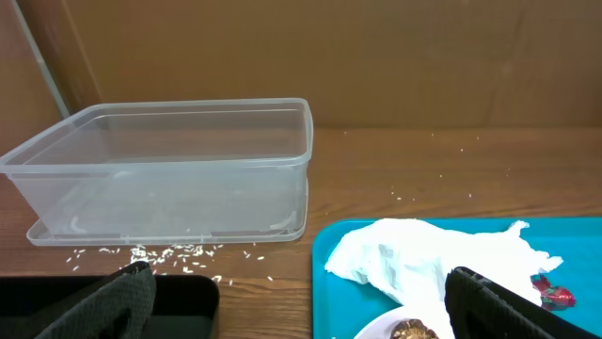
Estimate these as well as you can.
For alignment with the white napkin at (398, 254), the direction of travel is right.
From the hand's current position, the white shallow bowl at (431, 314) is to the right.
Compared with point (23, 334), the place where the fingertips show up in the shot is higher.
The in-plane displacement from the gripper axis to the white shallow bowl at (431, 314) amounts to 102 mm to the right and 135 mm down.
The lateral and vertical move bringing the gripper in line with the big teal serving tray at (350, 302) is 43 mm to the right and 151 mm down.
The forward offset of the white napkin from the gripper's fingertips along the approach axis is 135 mm.
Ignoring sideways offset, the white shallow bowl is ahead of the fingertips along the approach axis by 95 mm.
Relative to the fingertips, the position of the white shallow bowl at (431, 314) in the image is lower.
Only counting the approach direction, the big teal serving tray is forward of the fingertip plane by 119 mm.
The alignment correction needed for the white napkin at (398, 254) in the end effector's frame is 83 mm to the right and 110 mm down.
